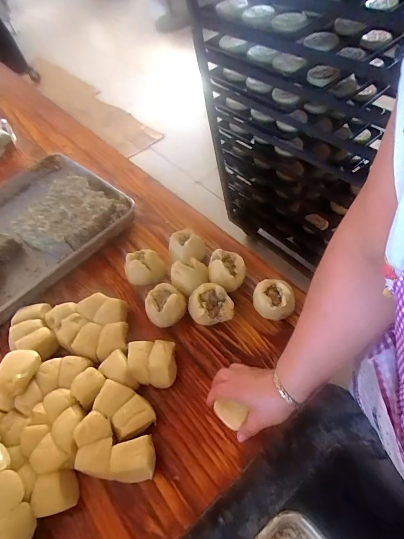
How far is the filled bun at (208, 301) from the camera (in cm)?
62.1
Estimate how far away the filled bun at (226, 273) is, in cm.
66.2
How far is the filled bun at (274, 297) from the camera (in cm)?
60.7
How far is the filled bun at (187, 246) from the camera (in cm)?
70.7
